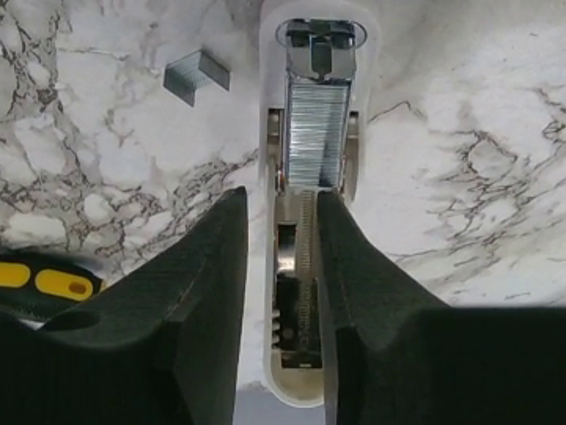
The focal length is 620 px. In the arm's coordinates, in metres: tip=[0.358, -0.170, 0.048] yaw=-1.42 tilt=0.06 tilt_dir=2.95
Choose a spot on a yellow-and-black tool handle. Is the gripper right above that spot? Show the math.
Yellow-and-black tool handle: pixel (30, 284)
Spot straight below the gripper: (283, 178)
Error right in the picture ≈ -0.107 m
Error up in the picture ≈ -0.107 m
Picture right, in the arm's axes = (cos(yaw), sin(yaw)) = (cos(-1.42), sin(-1.42)) = (0.150, -0.989)
Picture up, in the arm's axes = (-sin(yaw), cos(yaw)) = (0.989, 0.150)
Move = error right × picture right + error up × picture up = -0.107 × (0.150, -0.989) + (-0.107) × (0.989, 0.150) = (-0.122, 0.090) m
New position = tip + move = (0.358, -0.170) + (-0.122, 0.090) = (0.236, -0.080) m
Distance to move = √((-0.122)² + 0.090²) = 0.152 m
Lined up (within 0.02 m)? 0.152 ≥ 0.02, so no
